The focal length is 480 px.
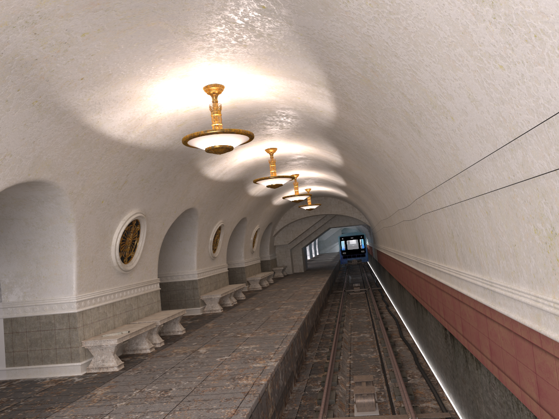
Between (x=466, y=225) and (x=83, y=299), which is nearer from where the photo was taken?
(x=466, y=225)

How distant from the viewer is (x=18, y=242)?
7.68 metres

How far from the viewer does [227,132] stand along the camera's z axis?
631 cm

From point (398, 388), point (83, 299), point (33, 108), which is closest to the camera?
point (33, 108)

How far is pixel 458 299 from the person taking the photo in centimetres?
584

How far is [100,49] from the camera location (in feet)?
16.5

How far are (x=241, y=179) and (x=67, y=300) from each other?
22.8ft

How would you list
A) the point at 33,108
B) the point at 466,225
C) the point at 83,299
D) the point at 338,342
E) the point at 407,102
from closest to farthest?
the point at 407,102
the point at 466,225
the point at 33,108
the point at 83,299
the point at 338,342

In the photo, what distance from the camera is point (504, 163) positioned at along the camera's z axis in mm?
3116

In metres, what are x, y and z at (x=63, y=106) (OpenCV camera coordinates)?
(-2.52, -1.20, 5.63)

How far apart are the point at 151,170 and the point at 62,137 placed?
2797 mm

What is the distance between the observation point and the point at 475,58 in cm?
267

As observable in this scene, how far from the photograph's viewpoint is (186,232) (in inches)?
528

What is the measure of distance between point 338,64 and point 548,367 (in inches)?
127

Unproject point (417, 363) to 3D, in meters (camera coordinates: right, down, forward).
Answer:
(2.80, 3.13, 9.82)

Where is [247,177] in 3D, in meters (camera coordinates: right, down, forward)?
(-0.93, -0.93, 14.06)

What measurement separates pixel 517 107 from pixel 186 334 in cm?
910

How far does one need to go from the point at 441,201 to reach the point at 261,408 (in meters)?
3.20

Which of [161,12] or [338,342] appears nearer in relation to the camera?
[161,12]

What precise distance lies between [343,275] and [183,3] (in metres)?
32.9

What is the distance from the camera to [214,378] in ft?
21.5

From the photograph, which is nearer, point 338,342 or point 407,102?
point 407,102

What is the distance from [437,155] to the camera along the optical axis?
466 centimetres
